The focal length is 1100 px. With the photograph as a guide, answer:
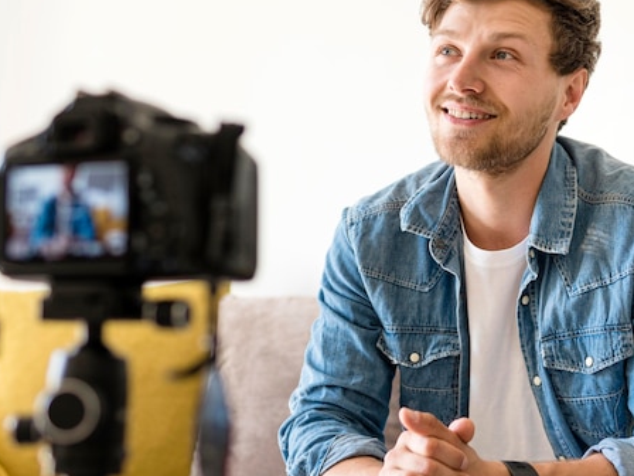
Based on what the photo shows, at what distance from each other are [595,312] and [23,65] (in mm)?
2015

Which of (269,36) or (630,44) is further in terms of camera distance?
(269,36)

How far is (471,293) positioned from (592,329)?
0.19 m

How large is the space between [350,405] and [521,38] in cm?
60

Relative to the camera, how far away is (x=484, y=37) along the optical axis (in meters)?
1.64

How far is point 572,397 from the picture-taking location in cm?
151

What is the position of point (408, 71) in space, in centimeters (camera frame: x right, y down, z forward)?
(20, -36, 241)

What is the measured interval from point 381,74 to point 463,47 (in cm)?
80

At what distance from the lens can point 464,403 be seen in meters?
1.57

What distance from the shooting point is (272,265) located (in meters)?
2.57

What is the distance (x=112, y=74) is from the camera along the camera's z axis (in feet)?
9.40

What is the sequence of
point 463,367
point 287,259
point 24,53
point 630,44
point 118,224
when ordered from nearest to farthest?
point 118,224, point 463,367, point 630,44, point 287,259, point 24,53

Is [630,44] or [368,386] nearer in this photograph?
[368,386]

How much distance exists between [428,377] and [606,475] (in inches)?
13.6

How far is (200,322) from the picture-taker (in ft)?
7.68

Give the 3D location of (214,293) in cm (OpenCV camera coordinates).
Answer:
(-7, 4, 80)

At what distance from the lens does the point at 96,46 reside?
2894mm

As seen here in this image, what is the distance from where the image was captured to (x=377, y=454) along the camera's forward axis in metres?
1.44

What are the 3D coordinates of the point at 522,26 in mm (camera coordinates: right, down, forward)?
(310, -319, 1646)

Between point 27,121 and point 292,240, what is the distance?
927 mm

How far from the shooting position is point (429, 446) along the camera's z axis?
1.26 meters

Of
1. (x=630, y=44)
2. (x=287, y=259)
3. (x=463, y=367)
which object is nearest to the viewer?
(x=463, y=367)

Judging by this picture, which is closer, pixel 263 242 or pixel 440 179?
pixel 440 179
